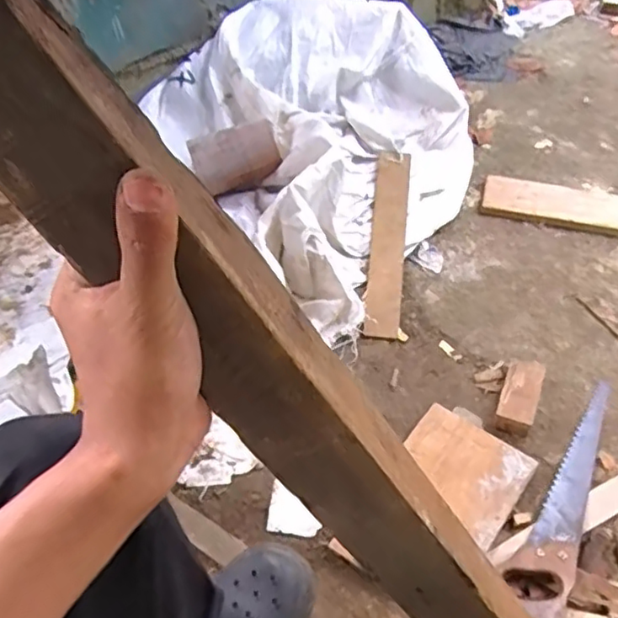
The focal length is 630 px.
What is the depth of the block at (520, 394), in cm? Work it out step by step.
Edges: (529, 361), (510, 433)
Actual size ≈ 11.7 cm
Apparent size = sqrt((529 - 510)^2 + (433 - 361)^2) = 74 px
Distance from the camera = focal length * actual size / apparent size = 630 * 11.7 / 74 = 99.6 cm
